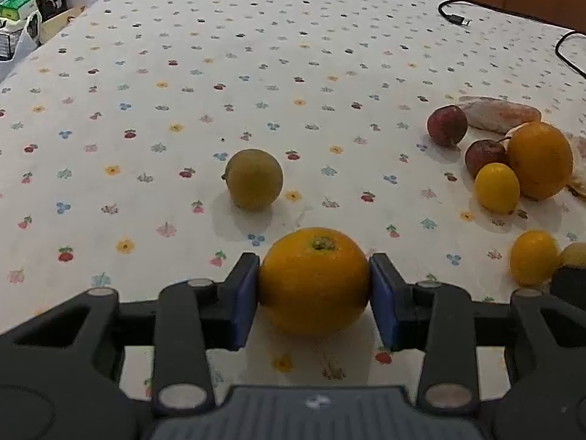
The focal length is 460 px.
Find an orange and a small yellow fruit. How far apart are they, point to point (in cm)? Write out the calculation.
Orange: pixel (313, 284), depth ~ 13.1 cm
Small yellow fruit: pixel (496, 185), depth ~ 22.7 cm
Gap in the image plane ~ 9.8 cm
Depth gap = 22.7 - 13.1 = 9.6 cm
Total distance = sqrt(gap in the image plane**2 + depth gap**2) = sqrt(9.8**2 + 9.6**2) = 13.7 cm
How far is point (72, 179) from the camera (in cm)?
20.1
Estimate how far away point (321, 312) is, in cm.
13.1
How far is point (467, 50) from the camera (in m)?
0.424
